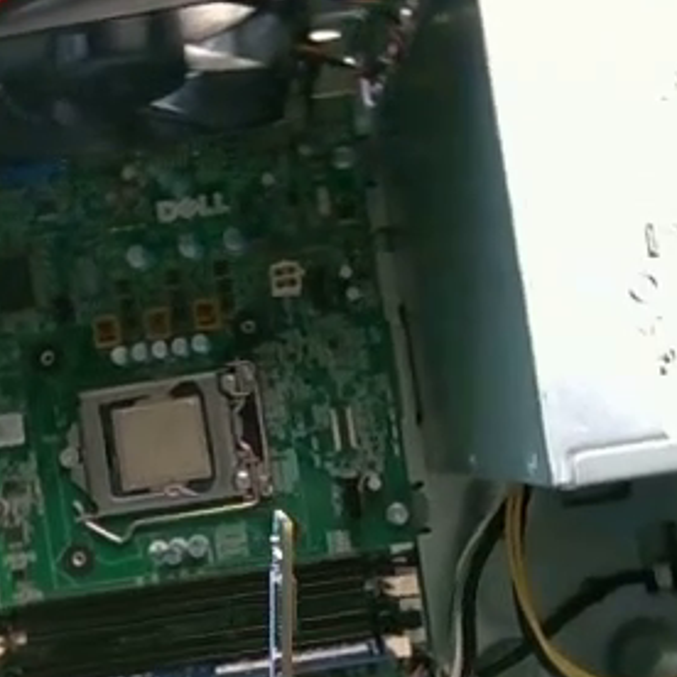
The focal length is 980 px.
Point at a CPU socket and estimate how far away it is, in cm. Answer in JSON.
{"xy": [177, 442], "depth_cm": 35.3}
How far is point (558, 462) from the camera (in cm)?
21.5
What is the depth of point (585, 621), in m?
0.367
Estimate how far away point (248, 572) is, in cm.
35.3
